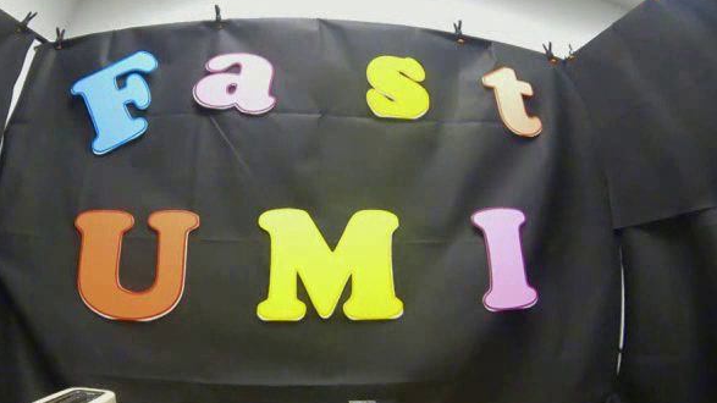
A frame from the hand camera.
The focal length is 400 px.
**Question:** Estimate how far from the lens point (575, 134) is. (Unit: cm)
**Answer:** Approximately 113.3 cm.

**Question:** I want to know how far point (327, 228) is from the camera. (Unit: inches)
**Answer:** Approximately 36.1 in.

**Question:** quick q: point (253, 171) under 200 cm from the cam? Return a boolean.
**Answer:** True

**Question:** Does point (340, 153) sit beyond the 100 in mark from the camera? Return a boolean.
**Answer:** False

